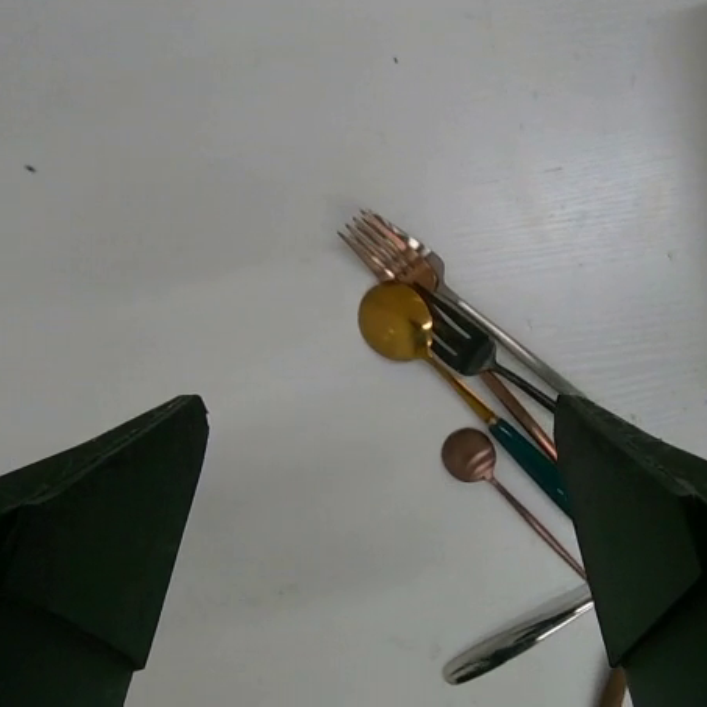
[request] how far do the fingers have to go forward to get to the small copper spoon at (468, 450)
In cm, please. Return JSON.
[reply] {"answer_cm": 8.8}
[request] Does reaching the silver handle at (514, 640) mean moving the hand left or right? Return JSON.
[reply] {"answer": "right"}
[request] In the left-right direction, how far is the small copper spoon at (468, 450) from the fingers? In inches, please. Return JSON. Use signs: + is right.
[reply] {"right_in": 1.8}
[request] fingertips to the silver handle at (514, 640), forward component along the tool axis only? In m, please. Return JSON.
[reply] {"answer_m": 0.005}
